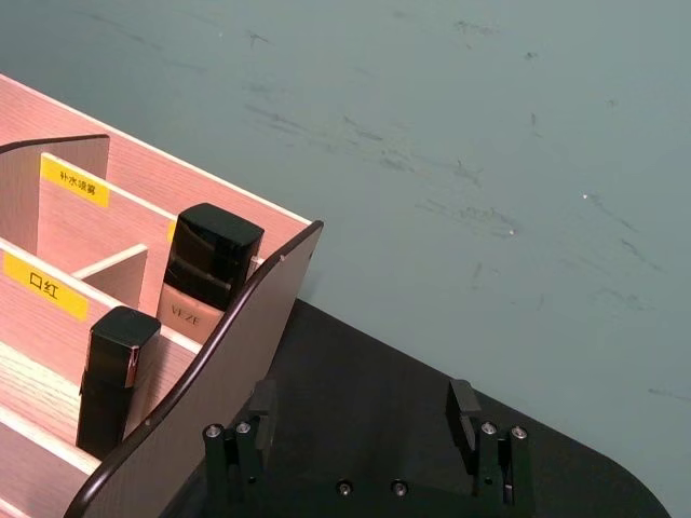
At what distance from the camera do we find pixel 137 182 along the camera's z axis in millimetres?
302

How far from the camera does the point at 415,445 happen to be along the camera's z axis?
326 mm

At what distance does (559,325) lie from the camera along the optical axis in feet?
1.270

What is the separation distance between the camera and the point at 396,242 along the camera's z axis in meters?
0.406

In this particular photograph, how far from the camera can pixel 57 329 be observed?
0.207m

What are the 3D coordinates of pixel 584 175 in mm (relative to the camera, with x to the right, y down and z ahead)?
(195, -68, 341)

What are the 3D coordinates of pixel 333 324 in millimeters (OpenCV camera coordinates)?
(-10, 65, 424)

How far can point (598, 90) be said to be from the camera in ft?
1.045

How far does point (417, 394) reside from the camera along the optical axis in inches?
14.85

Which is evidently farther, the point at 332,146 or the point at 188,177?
the point at 332,146

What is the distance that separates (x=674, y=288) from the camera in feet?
1.145

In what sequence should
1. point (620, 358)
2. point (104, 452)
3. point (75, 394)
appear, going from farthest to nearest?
point (620, 358) > point (75, 394) > point (104, 452)

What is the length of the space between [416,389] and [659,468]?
10.01 inches

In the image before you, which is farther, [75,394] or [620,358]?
[620,358]

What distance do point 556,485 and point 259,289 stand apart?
309mm

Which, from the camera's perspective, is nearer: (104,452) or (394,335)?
(104,452)

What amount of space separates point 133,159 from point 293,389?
20.6cm

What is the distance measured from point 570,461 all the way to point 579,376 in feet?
0.250

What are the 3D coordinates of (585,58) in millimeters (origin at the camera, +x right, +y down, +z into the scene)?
(181, -150, 314)

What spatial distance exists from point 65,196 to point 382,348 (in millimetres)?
292

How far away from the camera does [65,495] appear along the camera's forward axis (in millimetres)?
151

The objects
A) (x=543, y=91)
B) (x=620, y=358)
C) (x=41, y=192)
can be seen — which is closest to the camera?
(x=41, y=192)

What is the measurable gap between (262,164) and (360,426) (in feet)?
0.848
